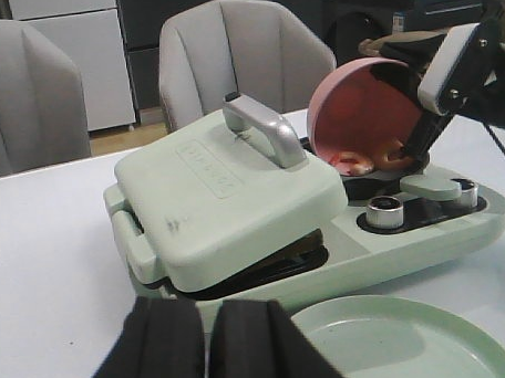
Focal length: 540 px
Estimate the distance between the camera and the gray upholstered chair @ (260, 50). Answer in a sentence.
The camera sees the gray upholstered chair @ (260, 50) at a depth of 145.4 cm.
